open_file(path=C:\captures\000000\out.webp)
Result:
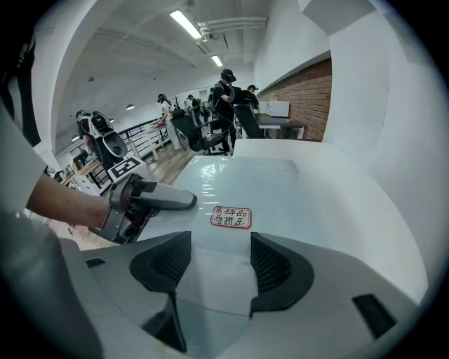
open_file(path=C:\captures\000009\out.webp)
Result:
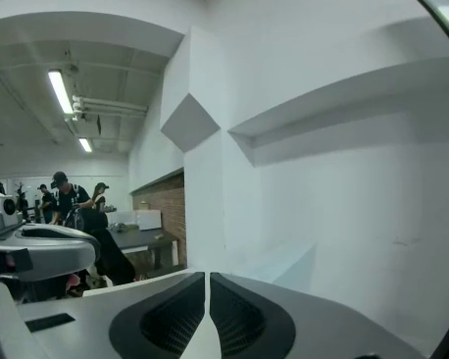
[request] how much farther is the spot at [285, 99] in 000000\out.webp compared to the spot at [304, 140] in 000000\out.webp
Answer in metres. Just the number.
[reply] 0.87
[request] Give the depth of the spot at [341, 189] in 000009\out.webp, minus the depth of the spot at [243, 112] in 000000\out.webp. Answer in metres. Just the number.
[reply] -0.40
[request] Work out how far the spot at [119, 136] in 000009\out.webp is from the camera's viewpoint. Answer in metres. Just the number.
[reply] 3.77
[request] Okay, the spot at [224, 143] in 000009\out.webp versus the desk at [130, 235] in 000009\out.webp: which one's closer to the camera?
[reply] spot at [224, 143] in 000009\out.webp
